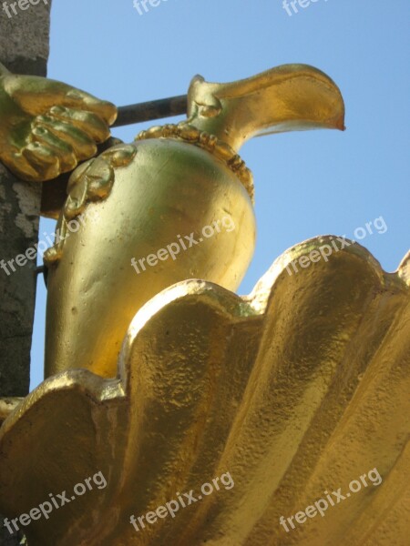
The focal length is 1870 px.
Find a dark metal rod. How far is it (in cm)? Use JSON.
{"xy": [151, 110], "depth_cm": 234.3}
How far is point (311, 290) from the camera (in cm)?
175.3
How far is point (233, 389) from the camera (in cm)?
174.9
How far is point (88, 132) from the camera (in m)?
2.17
